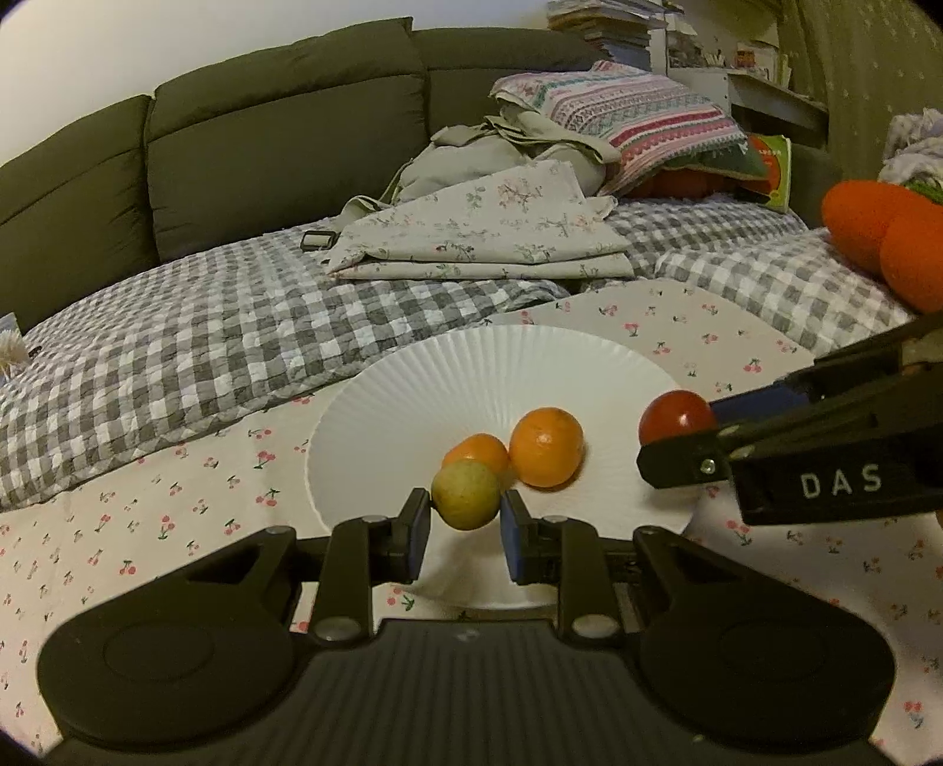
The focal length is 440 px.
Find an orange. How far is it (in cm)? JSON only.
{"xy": [545, 451], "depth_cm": 22.1}
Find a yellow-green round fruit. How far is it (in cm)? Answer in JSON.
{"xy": [466, 488], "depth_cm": 14.9}
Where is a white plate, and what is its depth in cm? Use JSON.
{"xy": [381, 440], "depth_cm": 25.5}
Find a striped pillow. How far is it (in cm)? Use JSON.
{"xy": [656, 121], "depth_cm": 51.0}
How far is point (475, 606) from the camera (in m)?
0.147
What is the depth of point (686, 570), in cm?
8.0
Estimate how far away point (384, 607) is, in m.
0.190
